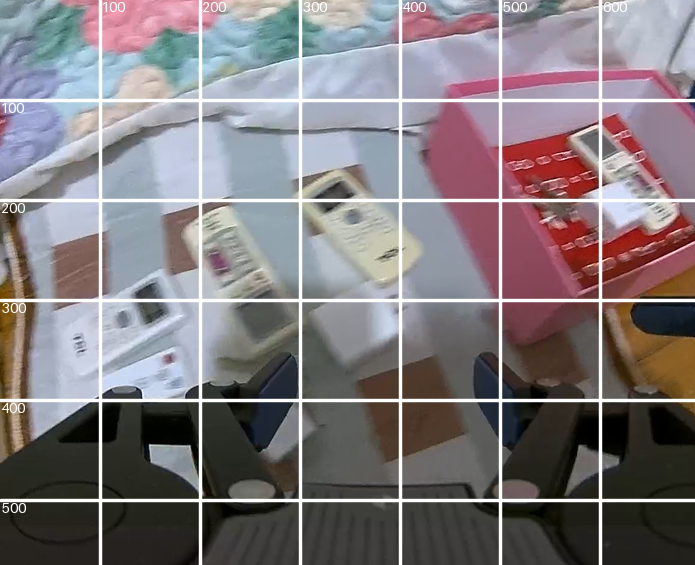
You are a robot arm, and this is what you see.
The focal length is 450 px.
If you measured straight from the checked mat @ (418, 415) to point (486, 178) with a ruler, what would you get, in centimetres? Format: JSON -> {"estimate_cm": 19.2}
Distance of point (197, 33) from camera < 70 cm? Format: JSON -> {"estimate": true}
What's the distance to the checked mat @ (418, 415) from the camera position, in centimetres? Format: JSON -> {"estimate_cm": 34.0}
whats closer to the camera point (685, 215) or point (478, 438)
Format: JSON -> {"estimate": "point (478, 438)"}
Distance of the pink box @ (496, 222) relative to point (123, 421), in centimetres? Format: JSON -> {"estimate_cm": 31.1}
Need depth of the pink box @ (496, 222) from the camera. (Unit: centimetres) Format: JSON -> {"estimate_cm": 33.6}
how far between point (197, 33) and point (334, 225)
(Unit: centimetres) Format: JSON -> {"estimate_cm": 21.2}
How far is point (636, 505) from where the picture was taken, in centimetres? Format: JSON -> {"estimate_cm": 5.1}
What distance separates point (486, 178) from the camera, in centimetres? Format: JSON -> {"estimate_cm": 32.8}
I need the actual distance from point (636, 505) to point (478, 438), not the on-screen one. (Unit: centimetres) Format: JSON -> {"estimate_cm": 30.1}
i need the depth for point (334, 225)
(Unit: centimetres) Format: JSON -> {"estimate_cm": 39.5}
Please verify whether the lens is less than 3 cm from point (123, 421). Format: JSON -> {"estimate": false}
